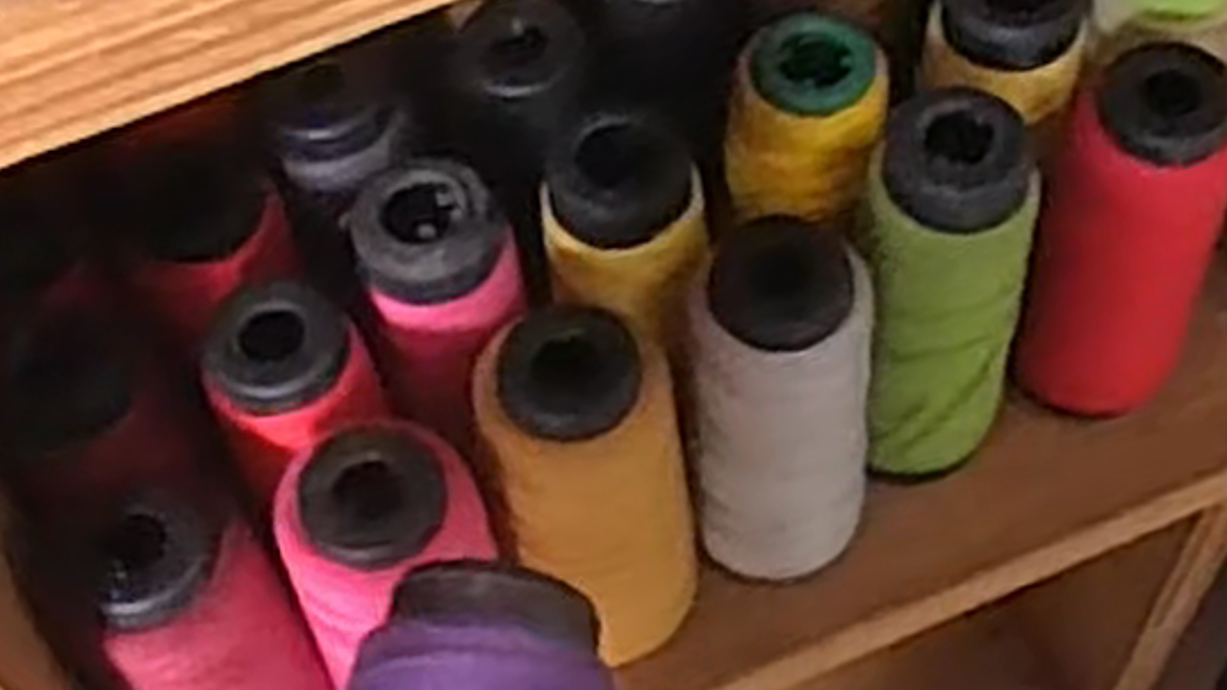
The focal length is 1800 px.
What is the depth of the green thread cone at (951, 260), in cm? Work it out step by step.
Opposite edges: (951, 88), (951, 473)
Physical size ≈ 9.2 cm
Size in pixels = 473 - 88 = 385 px
Distance from the camera = focal length * physical size / size in pixels = 1800 * 9.2 / 385 = 43.0 cm
